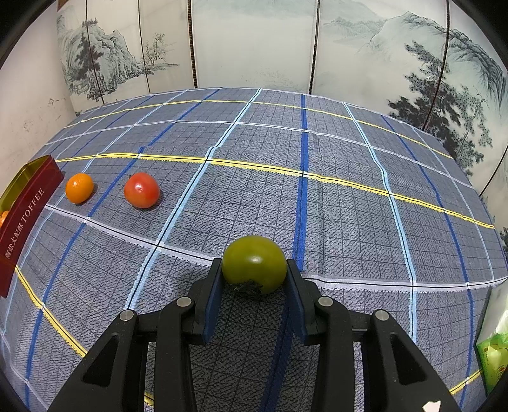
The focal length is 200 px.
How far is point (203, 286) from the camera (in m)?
0.087
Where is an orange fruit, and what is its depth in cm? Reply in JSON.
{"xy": [85, 188], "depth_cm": 16.0}
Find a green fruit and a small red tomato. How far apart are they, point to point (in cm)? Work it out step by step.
Green fruit: pixel (254, 263), depth ≈ 9.7 cm
Small red tomato: pixel (142, 190), depth ≈ 14.6 cm
Offset in the image plane ≈ 10.5 cm
Depth offset = 14.6 - 9.7 = 4.9 cm
Total distance = √(offset in the image plane² + depth offset²) = √(10.5² + 4.9²) = 11.6 cm
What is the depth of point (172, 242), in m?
0.140
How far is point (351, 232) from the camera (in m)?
0.147
